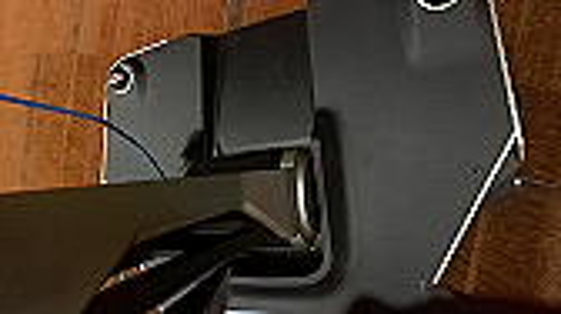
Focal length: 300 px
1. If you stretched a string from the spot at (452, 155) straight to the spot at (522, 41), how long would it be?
~411 millimeters
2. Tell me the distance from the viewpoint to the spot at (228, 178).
~252 millimeters
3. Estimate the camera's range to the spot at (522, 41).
~576 millimeters
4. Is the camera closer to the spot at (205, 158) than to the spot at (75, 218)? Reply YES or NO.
NO
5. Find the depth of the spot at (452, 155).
~350 millimeters
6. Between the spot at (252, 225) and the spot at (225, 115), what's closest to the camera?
The spot at (252, 225)
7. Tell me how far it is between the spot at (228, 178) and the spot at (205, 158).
~152 millimeters
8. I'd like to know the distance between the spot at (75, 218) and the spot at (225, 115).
~381 millimeters
